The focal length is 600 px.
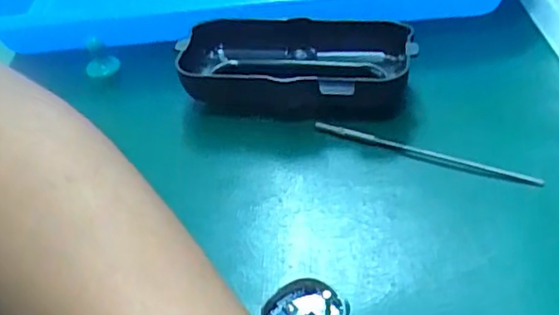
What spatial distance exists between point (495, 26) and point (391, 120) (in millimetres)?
100

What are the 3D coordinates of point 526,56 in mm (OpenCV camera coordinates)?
(125, -52, 306)

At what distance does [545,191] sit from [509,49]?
0.107 metres

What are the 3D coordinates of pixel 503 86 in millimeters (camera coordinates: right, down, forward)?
(110, -35, 296)

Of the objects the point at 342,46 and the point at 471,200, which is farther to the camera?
the point at 342,46

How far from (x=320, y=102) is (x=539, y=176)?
0.098 meters

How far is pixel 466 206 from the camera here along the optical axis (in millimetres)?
239

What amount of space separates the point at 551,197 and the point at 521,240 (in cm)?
2.3

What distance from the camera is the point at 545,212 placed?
22.8cm

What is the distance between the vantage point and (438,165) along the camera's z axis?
252mm

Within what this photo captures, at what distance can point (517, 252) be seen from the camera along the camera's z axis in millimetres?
222

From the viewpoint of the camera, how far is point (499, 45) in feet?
1.047

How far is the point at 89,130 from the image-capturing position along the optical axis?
7.95 inches

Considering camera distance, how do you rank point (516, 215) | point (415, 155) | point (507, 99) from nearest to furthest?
1. point (516, 215)
2. point (415, 155)
3. point (507, 99)

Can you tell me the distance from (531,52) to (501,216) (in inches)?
4.52

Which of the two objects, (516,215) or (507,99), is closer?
(516,215)

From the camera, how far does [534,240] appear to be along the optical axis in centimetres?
22.3

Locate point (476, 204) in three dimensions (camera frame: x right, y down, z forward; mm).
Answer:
(78, 19, 238)

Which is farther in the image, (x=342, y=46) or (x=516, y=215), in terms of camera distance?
(x=342, y=46)

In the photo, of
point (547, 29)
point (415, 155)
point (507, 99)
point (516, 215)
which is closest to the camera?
point (516, 215)

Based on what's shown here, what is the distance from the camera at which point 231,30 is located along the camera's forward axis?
1.045 ft

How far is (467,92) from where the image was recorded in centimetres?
28.8
